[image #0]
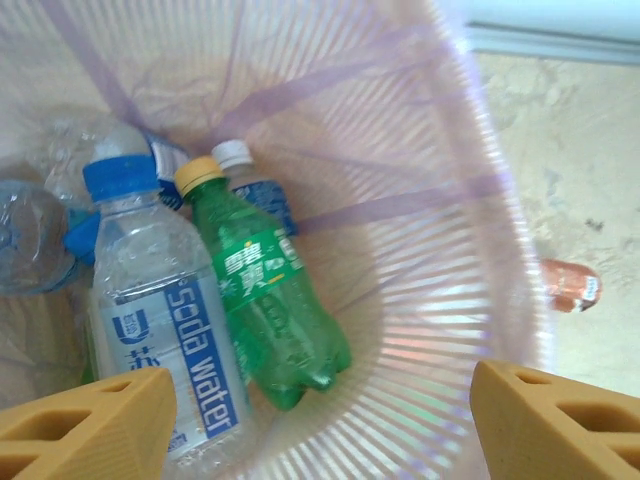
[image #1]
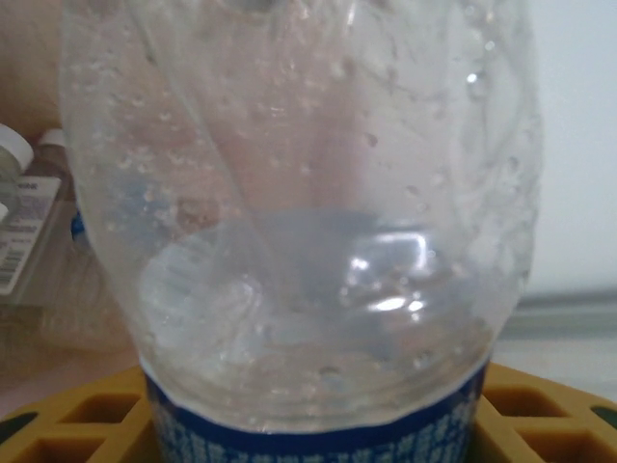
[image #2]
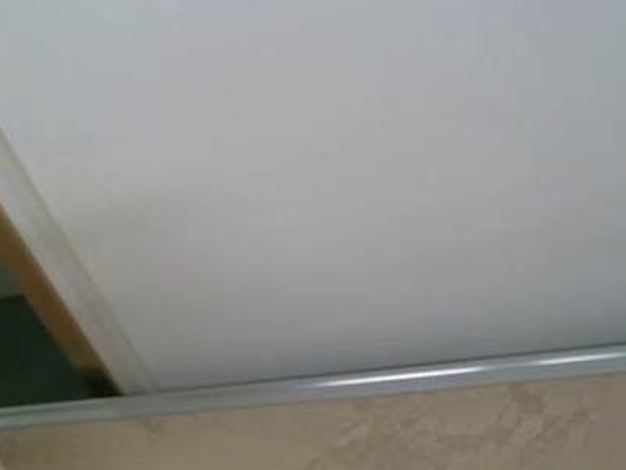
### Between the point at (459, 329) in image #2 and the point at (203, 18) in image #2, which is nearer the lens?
the point at (203, 18) in image #2

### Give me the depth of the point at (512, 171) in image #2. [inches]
25.2 inches

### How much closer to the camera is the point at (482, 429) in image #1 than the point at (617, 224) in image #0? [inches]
20.0 inches

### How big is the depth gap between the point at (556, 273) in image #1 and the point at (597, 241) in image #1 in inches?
4.5 inches

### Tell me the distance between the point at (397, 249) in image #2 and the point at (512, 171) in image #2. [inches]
5.9 inches

